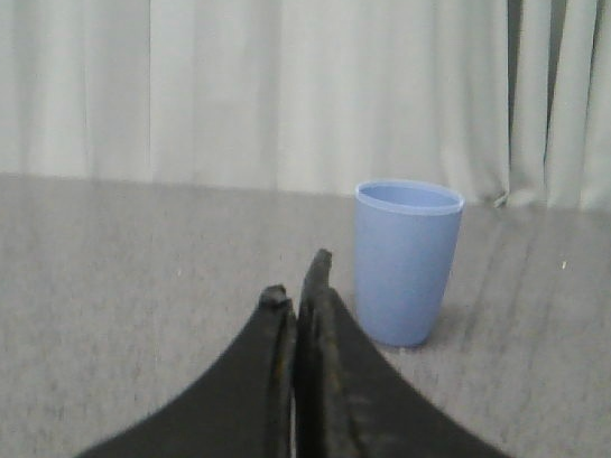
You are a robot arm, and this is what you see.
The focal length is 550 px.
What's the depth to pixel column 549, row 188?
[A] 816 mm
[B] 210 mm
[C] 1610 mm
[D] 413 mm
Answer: [A]
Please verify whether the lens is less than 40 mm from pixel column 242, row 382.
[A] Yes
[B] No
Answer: [B]
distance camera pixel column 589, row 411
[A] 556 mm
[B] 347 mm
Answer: [B]
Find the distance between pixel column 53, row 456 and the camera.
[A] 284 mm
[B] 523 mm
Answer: [A]
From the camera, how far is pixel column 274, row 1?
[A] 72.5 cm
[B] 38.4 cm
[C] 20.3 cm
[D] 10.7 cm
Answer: [A]
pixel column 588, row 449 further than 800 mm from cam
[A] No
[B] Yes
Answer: [A]
